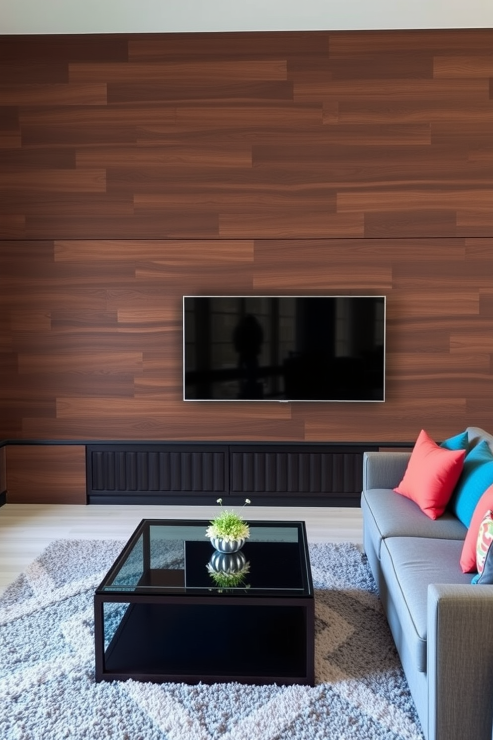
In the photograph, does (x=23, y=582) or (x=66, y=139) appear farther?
(x=66, y=139)

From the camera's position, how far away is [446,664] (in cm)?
177

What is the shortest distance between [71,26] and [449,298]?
11.3ft

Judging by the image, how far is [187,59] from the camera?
4.49 metres

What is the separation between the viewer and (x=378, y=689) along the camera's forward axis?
227cm

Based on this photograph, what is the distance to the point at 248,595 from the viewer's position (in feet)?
7.57

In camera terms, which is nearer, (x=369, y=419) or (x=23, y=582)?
(x=23, y=582)

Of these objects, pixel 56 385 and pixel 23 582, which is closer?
pixel 23 582

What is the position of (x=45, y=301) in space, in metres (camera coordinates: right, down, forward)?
(-1.56, -0.53, 4.64)

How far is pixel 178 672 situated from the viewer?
2.31 m

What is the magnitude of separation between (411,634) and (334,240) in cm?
315

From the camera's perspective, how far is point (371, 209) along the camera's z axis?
14.8 ft

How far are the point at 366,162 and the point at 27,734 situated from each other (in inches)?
160

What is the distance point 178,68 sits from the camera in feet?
14.8

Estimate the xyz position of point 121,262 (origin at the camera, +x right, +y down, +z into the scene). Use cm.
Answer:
(-96, -82, 459)

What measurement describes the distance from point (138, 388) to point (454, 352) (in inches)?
96.1

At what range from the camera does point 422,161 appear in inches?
176

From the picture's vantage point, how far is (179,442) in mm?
4633

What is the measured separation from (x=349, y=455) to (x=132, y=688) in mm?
2685

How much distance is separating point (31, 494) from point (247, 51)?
3756 millimetres

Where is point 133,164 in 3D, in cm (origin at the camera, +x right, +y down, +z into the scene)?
(-86, -156, 455)
